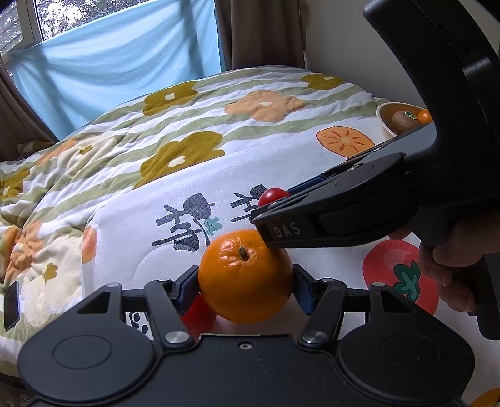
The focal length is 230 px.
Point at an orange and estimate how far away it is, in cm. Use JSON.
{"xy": [245, 279], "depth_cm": 11.5}
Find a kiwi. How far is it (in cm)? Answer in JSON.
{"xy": [403, 120], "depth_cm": 25.7}
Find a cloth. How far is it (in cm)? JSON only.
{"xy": [143, 48], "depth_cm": 100.3}
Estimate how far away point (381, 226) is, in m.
0.073
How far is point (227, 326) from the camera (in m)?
0.151
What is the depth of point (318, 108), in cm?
74.0
